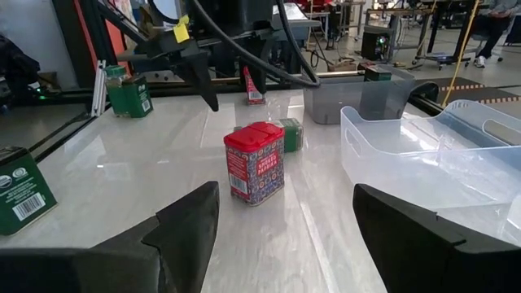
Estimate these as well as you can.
[request] Compared with the jaws, is the dark box at <19, 191> on the left or the right?
[reply] left
